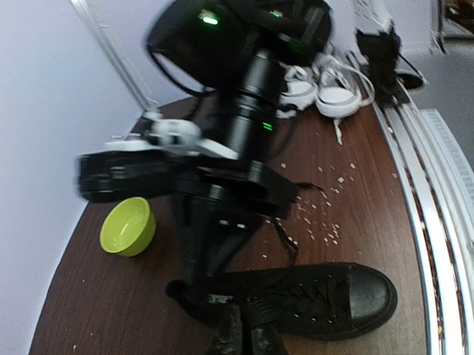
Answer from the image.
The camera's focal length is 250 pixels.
Which vertical rule-of-thirds line is the black shoe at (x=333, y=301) farther from: left or right? Answer: left
If this photo were cropped to just its right half, would most of the black shoe survive the crop? Answer: yes
